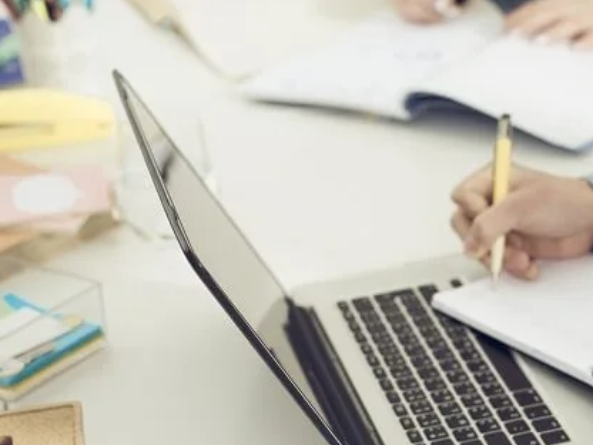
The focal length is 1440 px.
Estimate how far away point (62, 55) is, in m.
1.68
